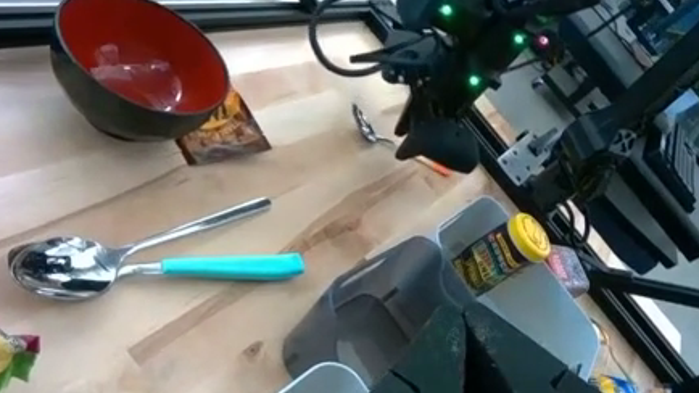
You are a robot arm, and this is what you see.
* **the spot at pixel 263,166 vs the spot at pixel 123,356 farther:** The spot at pixel 263,166.
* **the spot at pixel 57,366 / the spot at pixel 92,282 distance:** 5 cm.
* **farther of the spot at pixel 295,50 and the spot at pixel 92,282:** The spot at pixel 295,50.
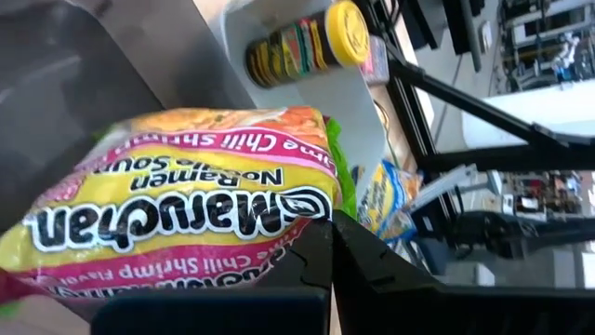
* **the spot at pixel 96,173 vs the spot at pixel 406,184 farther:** The spot at pixel 406,184.
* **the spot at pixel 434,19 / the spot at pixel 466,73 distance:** 288 cm.
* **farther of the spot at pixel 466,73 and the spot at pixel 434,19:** The spot at pixel 466,73.
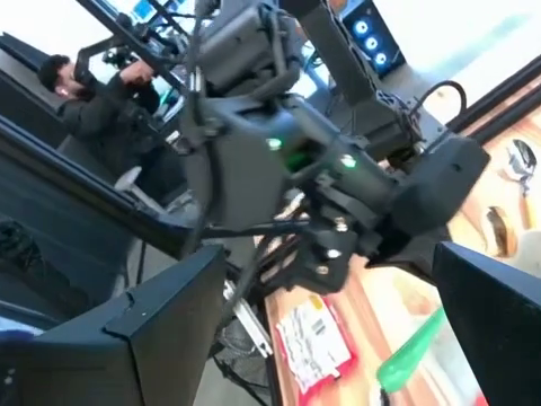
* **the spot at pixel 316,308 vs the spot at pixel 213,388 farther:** The spot at pixel 213,388.
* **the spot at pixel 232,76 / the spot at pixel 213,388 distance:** 188 cm.
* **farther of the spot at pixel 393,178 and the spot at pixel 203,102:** The spot at pixel 393,178.
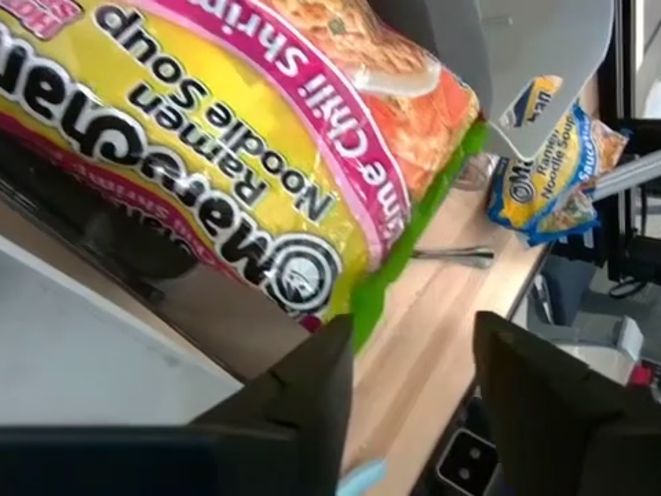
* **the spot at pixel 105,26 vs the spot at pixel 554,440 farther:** The spot at pixel 105,26.
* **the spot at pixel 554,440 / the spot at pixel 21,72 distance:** 12 cm.
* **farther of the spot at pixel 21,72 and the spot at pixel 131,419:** The spot at pixel 131,419.
